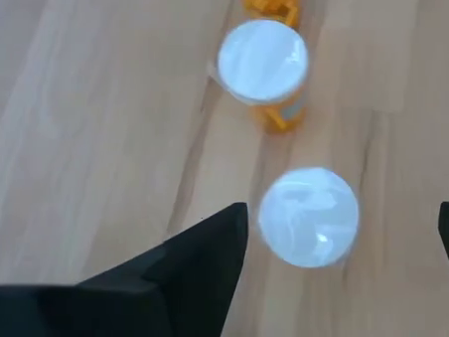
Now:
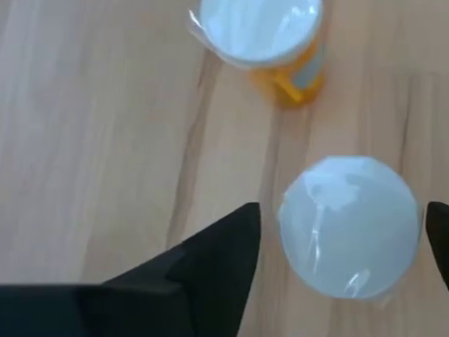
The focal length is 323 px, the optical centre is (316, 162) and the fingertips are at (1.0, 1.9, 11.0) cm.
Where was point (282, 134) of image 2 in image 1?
[268, 154]
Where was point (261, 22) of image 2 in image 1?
[264, 70]
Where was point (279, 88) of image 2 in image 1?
[271, 120]
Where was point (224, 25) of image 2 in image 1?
[236, 70]
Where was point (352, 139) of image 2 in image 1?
[323, 161]
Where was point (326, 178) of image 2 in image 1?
[296, 185]
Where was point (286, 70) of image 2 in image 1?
[279, 107]
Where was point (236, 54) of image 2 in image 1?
[244, 93]
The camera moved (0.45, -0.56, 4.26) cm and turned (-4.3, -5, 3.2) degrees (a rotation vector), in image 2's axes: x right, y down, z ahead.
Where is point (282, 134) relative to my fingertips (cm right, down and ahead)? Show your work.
Match in image 1: (268, 154)
Lens distortion: small
Corrected for the turn = (268, 154) rotated by (4.3, 5, -3.2) degrees = (295, 132)
Disparity in x = 295 − 282 = 13 px
Pixels from centre = 295 − 316 = -21 px
Depth = (focal length × move right − pixels from centre × move ahead) / disparity = (323 × 0.45 − (-21) × 4.26) / 13 = (145.35 − (-89.46)) / 13 = 234.81 / 13 = 18.1 cm
Right of the camera = (x − centre x) × depth / focal length = (282 − 316) × 18.1 / 323 = -1.9 cm
Down from the camera = (y − centre y) × depth / focal length = (134 − 162) × 18.1 / 323 = -1.6 cm
From the fingertips = (right, down, depth) − fingertips = (-1.9, -1.6, 18.1) − (1.0, 1.9, 11.0) = (-2.9, -3.5, 7.1) cm
Between the fingers? no
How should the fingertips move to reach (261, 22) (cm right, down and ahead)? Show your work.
Match in image 1: (264, 70)
Lens distortion: small
Corrected for the turn = (264, 70) rotated by (4.3, 5, -3.2) degrees = (286, 47)
Disparity in x = 286 − 261 = 25 px
Pixels from centre = 286 − 316 = -30 px
Depth = (focal length × move right − pixels from centre × move ahead) / disparity = (323 × 0.45 − (-30) × 4.26) / 25 = (145.35 − (-127.8)) / 25 = 273.15 / 25 = 10.9 cm
Right of the camera = (x − centre x) × depth / focal length = (261 − 316) × 10.9 / 323 = -1.9 cm
Down from the camera = (y − centre y) × depth / focal length = (22 − 162) × 10.9 / 323 = -4.7 cm
From the fingertips = (right, down, depth) − fingertips = (-1.9, -4.7, 10.9) − (1.0, 1.9, 11.0) = (-2.9, -6.6, -0.1) cm
Between the fingers? no
